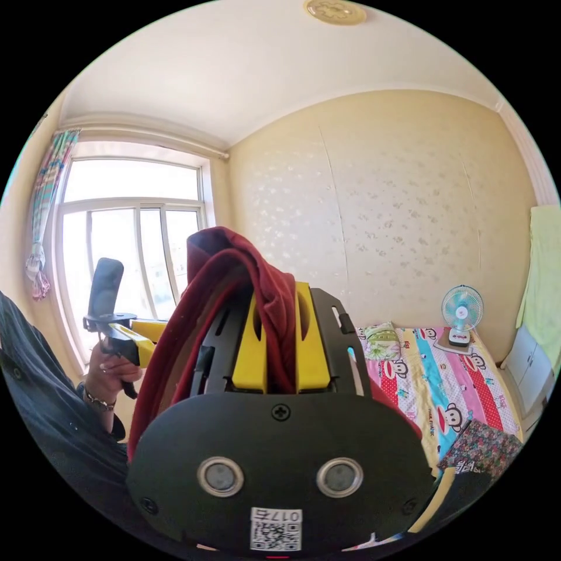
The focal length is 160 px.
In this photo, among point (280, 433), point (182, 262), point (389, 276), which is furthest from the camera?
point (182, 262)

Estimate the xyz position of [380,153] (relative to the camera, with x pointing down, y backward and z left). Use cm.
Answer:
(-124.5, -106.9, -95.5)

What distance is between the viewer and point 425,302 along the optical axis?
3.900 feet

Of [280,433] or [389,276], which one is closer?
[280,433]

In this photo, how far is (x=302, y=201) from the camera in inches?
64.41

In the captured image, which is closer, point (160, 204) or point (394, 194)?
point (394, 194)

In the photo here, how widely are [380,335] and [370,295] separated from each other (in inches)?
15.93

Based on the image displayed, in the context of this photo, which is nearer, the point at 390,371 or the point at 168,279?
the point at 390,371

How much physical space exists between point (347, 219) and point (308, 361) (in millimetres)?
1665

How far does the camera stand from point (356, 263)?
58.95 inches

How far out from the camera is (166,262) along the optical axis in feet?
5.707

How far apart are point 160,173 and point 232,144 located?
1.200 meters

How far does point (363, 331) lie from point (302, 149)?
2071mm

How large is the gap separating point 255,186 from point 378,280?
1860mm

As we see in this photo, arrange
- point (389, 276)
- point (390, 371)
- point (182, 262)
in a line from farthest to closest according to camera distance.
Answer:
point (182, 262) > point (389, 276) > point (390, 371)

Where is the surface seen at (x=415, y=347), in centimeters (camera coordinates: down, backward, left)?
(52.2, -105.7, -116.4)

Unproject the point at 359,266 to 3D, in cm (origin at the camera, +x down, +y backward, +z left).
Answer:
(-19.5, -148.7, -78.2)

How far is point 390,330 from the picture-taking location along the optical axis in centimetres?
128.4

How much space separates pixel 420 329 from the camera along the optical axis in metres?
1.245

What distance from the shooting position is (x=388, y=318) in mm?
1425

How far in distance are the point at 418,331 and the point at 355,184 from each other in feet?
5.096

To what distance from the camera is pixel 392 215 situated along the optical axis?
3.943ft

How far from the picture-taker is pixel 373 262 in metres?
1.405
